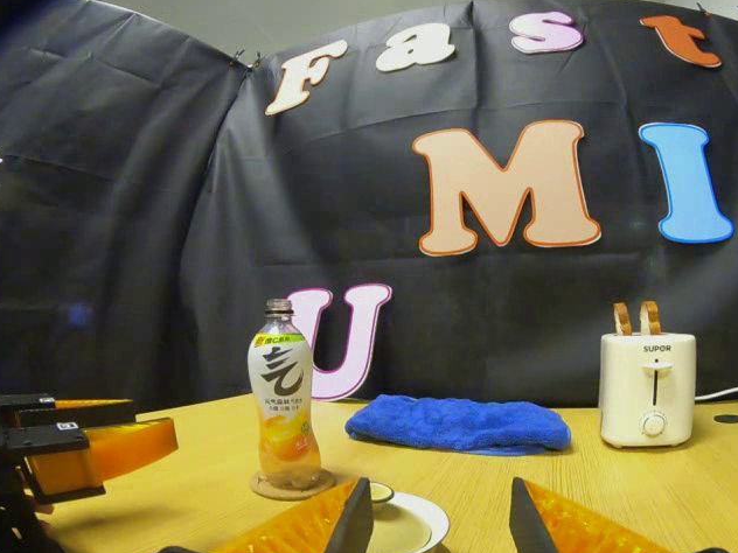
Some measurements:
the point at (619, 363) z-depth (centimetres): 37.4
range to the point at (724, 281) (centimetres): 46.1
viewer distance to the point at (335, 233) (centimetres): 95.6
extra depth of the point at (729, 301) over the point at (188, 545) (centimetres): 25.9
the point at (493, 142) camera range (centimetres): 77.7
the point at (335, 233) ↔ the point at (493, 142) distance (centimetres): 45.7
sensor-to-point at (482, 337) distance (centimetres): 73.5
